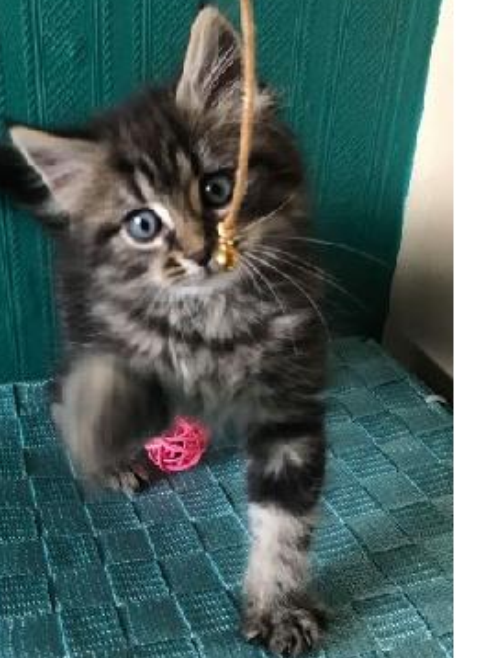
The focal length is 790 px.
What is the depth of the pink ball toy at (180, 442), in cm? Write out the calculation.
Opposite edges: (155, 467), (205, 426)
Physical span ≈ 3.3 cm
Span in pixels = √((205 - 155)² + (467 - 426)²) = 65 px
Depth = focal length × physical span / span in pixels = 790 × 3.3 / 65 = 40.1 cm
